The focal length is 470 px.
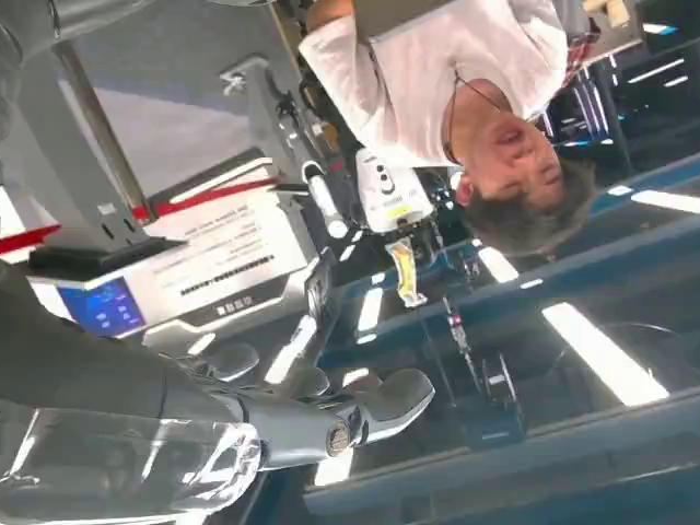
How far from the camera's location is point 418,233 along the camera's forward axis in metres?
2.23

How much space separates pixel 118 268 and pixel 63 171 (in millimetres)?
301

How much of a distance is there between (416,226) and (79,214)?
143.5 centimetres

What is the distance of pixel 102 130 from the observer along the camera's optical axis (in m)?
1.71

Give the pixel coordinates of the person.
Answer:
(444, 77)

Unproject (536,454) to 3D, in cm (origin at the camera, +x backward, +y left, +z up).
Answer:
(-231.7, -88.8, -92.3)

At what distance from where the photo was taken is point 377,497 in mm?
2490

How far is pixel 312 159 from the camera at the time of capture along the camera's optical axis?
207.7 centimetres

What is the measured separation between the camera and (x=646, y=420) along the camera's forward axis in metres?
2.24

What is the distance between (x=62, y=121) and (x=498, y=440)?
6.997ft

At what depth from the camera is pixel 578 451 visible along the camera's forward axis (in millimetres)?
2296

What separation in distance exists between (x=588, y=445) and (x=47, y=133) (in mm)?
2517

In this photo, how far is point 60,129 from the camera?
4.078 ft

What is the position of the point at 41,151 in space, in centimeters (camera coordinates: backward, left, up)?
(-115.7, 79.5, 28.6)

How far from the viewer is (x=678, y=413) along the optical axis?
2220mm
